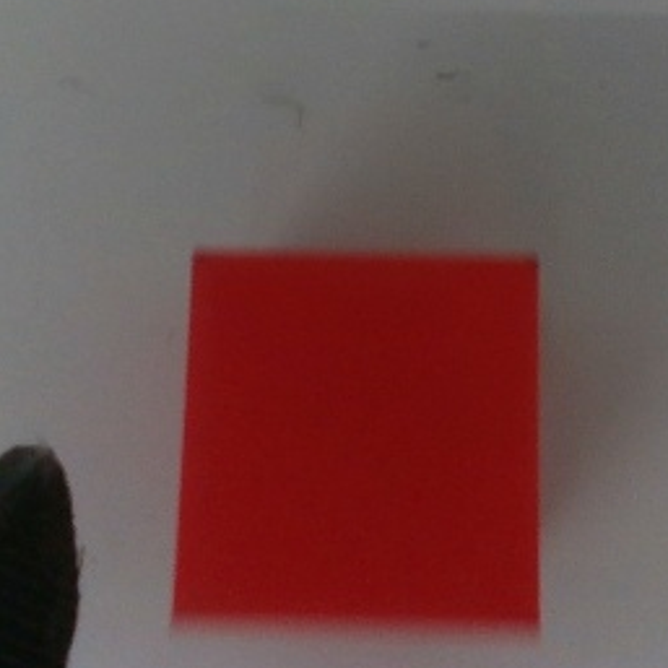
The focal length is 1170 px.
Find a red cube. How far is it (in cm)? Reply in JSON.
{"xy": [359, 404], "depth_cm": 16.3}
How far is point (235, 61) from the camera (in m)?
0.22
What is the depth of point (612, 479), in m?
0.21
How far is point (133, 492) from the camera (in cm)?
20.9
